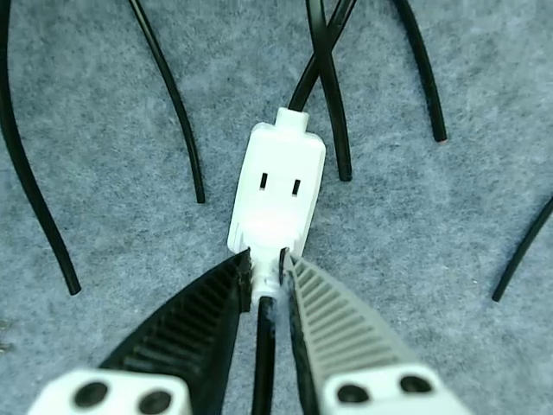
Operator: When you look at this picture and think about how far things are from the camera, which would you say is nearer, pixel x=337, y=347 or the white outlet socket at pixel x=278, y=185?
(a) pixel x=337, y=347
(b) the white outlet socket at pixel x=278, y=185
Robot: a
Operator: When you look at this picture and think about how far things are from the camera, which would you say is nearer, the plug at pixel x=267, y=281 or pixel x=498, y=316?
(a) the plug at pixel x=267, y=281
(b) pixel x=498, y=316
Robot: a
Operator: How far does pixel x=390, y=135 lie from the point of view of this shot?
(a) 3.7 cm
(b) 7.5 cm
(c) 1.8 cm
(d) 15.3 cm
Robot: d
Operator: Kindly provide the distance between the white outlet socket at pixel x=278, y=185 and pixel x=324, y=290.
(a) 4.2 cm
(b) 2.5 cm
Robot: a
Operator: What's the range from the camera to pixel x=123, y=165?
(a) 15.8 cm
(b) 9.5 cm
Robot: a
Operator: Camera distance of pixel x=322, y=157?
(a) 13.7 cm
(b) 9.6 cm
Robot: a
